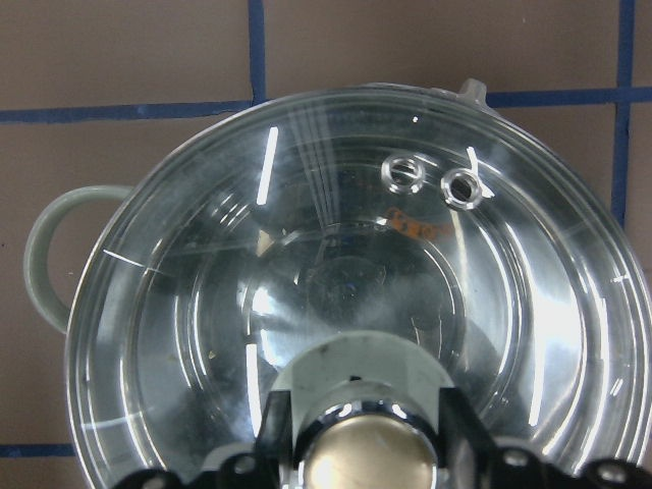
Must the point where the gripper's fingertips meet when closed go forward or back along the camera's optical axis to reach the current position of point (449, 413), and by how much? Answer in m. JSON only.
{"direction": "back", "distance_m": 0.019}

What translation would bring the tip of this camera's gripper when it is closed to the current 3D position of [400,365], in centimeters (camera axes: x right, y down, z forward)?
(1.3, -1.8, 0.1)

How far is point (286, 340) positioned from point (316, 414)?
0.089 m

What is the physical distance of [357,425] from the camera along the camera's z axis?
0.454ft

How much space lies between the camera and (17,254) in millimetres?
333

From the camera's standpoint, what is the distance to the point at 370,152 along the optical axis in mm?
203

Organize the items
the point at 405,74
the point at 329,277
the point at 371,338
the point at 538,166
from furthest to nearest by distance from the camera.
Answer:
the point at 405,74
the point at 329,277
the point at 538,166
the point at 371,338

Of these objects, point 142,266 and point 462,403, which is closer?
point 462,403

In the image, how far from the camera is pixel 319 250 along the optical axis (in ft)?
0.744

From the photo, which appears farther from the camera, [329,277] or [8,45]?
[8,45]

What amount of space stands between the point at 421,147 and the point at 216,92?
17.4cm

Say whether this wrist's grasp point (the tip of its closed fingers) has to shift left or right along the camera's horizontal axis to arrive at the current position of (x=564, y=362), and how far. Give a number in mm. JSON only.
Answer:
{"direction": "right", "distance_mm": 93}

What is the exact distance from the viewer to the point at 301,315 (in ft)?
0.757

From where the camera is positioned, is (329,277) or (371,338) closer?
(371,338)

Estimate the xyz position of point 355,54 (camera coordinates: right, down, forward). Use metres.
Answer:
(0.015, -0.124, 0.311)

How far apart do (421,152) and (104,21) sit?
243 millimetres

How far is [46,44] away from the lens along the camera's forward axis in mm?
313

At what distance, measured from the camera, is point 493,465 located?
0.109 m

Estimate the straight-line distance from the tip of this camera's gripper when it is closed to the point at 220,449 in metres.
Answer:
0.096

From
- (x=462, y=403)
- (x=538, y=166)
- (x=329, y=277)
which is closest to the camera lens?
(x=462, y=403)

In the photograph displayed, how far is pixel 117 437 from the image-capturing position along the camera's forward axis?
0.656ft

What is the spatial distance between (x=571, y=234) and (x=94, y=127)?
0.976ft

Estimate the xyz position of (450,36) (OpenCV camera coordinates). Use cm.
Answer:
(7.8, -13.5, 30.9)

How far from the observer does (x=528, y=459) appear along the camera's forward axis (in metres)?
0.109

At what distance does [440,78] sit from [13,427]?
0.397m

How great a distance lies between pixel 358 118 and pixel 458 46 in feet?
0.523

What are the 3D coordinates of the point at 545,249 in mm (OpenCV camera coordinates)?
(91, 3, 202)
